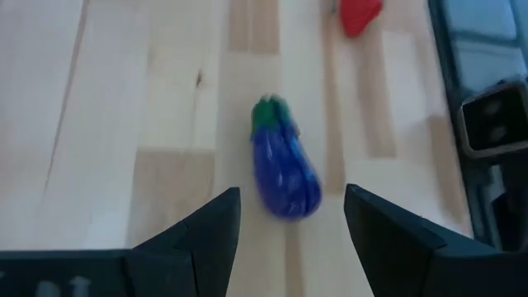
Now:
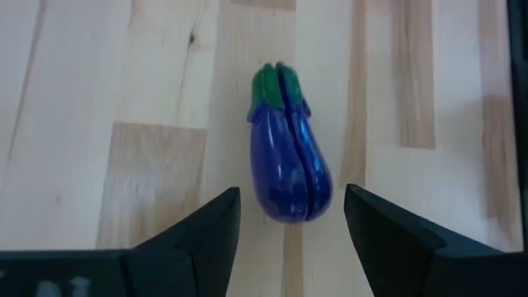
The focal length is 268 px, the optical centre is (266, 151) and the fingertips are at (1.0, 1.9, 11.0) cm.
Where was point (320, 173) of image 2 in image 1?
[313, 179]
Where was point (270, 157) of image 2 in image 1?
[270, 168]
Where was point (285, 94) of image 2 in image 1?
[280, 119]
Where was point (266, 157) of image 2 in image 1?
[267, 168]
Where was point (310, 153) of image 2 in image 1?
[305, 163]
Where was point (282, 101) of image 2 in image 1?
[278, 124]
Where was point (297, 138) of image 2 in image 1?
[293, 152]
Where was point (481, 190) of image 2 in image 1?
[435, 189]
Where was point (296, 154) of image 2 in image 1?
[293, 164]
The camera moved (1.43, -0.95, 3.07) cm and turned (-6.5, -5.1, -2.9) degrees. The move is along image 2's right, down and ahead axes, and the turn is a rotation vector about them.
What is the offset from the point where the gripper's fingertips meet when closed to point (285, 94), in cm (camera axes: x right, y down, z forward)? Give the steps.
Same point in image 1: (280, 119)
Lens distortion: small
Corrected for the turn = (280, 119) rotated by (6.5, 5.1, 2.9) degrees = (307, 89)
Disparity in x = 307 - 285 = 22 px
Pixels from centre = 307 - 266 = 41 px
Depth = (focal length × move right - pixels from centre × move ahead) / disparity = (268 × 1.43 - 41 × 3.07) / 22 = (383.24 - 125.87) / 22 = 257.37 / 22 = 11.7 cm
Right of the camera = (x - centre x) × depth / focal length = (285 - 266) × 11.7 / 268 = 0.8 cm
Down from the camera = (y - centre y) × depth / focal length = (94 - 151) × 11.7 / 268 = -2.5 cm
Offset = (right, down, depth) - fingertips = (0.8, -2.5, 11.7) - (1.0, 1.9, 11.0) = (-0.2, -4.4, 0.7) cm
Between the fingers? no
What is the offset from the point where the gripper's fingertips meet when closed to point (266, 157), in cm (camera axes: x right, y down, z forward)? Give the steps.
Same point in image 1: (267, 168)
Lens distortion: small
Corrected for the turn = (267, 168) rotated by (6.5, 5.1, 2.9) degrees = (291, 138)
Disparity in x = 291 - 266 = 25 px
Pixels from centre = 291 - 266 = 25 px
Depth = (focal length × move right - pixels from centre × move ahead) / disparity = (268 × 1.43 - 25 × 3.07) / 25 = (383.24 - 76.75) / 25 = 306.49 / 25 = 12.3 cm
Right of the camera = (x - centre x) × depth / focal length = (266 - 266) × 12.3 / 268 = 0.0 cm
Down from the camera = (y - centre y) × depth / focal length = (157 - 151) × 12.3 / 268 = 0.3 cm
Offset = (right, down, depth) - fingertips = (0.0, 0.3, 12.3) - (1.0, 1.9, 11.0) = (-1.0, -1.6, 1.3) cm
Between the fingers? no
